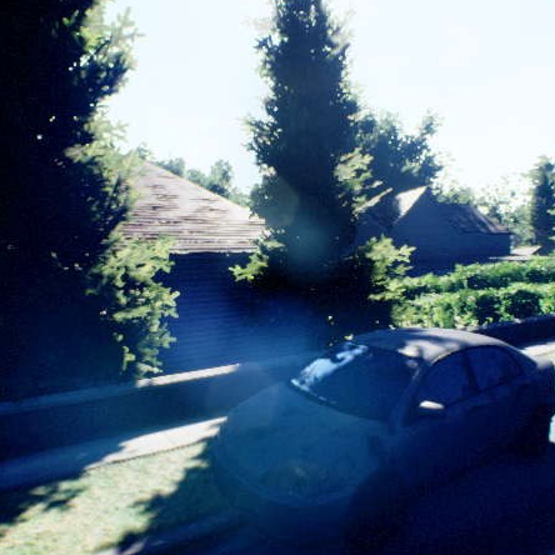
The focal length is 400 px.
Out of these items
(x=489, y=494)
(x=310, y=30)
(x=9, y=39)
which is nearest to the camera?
(x=489, y=494)

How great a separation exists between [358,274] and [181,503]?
6.74 m

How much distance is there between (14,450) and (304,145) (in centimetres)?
906

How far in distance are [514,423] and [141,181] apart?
43.4 feet

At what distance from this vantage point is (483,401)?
4616 mm

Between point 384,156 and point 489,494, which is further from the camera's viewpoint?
point 384,156

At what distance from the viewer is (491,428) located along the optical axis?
184 inches

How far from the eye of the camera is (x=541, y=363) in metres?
5.72

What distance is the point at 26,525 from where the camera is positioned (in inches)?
155

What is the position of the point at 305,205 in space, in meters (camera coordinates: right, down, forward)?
(0.68, -1.78, 10.06)

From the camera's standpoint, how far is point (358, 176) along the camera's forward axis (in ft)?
198

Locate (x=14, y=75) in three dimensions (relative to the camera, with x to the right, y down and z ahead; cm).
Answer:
(-455, -347, 676)

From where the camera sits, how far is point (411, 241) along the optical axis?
4057cm

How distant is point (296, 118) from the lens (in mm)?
10048

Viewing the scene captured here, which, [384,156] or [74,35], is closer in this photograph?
[74,35]

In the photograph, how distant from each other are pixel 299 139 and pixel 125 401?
7329 millimetres

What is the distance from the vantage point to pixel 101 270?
24.1ft

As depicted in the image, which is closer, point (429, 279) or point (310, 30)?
point (310, 30)

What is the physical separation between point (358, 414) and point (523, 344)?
37.1ft

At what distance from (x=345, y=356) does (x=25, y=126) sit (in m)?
6.31

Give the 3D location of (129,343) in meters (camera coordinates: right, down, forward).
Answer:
(-2.70, 1.19, 7.10)

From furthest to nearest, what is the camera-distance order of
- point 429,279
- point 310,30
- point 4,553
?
point 429,279, point 310,30, point 4,553

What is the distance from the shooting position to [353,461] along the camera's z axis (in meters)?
3.53
